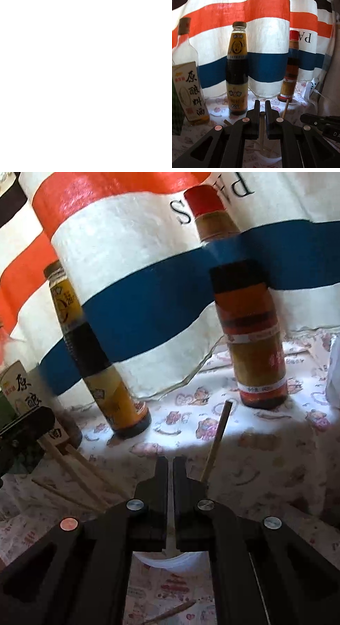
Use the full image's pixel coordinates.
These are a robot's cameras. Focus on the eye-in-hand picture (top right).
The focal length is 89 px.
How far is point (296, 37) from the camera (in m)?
0.254
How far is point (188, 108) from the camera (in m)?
0.143
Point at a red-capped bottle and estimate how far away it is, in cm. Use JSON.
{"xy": [290, 70], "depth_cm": 28.2}
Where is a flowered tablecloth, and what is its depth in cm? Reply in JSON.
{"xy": [218, 106], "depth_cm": 26.0}
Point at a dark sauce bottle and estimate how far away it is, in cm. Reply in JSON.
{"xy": [237, 70], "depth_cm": 19.5}
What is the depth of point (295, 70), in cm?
28.6
